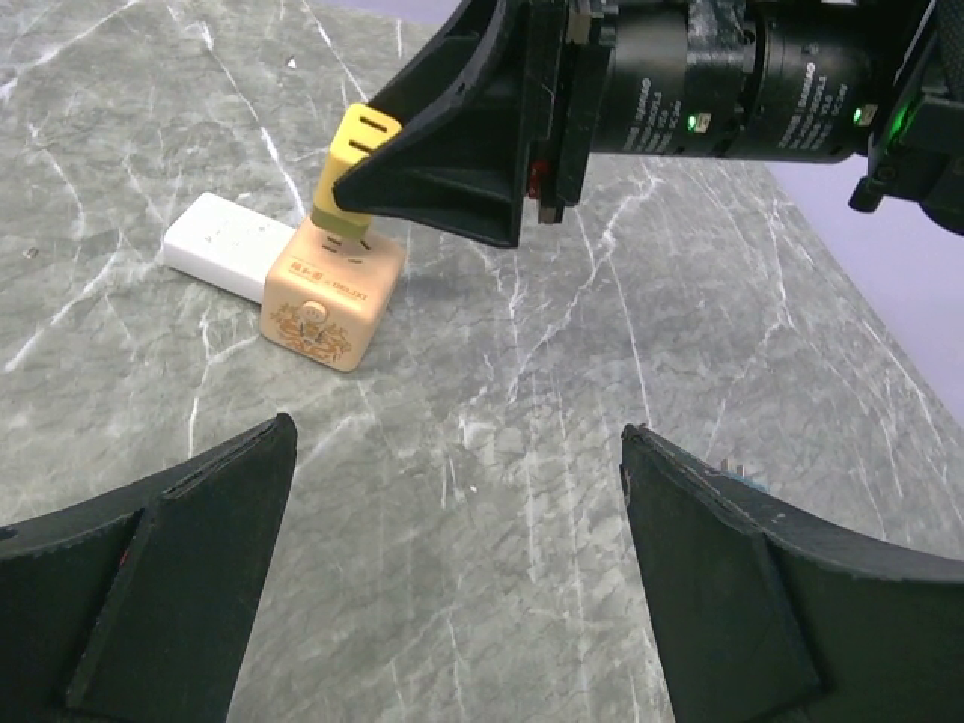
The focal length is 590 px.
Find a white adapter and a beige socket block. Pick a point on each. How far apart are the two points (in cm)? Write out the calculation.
White adapter: at (222, 241), depth ≈ 31.0 cm
Beige socket block: at (329, 285), depth ≈ 28.8 cm
Difference across the image ≈ 6.8 cm
Depth difference = 31.0 − 28.8 = 2.2 cm
Distance = √(difference across the image² + depth difference²) = √(6.8² + 2.2²) = 7.1 cm
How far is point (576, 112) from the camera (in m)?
0.200
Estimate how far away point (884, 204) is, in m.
0.680
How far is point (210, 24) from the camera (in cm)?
43.7
